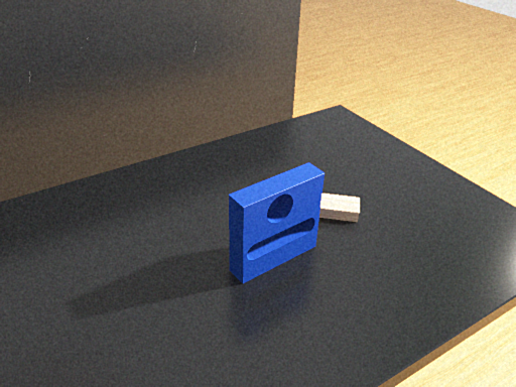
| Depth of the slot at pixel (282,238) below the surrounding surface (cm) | 2.2 |
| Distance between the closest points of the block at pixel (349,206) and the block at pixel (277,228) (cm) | 4.7 |
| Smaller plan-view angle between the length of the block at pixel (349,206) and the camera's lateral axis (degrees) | 10 |
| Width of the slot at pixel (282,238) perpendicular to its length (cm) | 2.7 |
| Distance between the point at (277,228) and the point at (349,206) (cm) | 17.1 |
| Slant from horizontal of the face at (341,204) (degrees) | 0 |
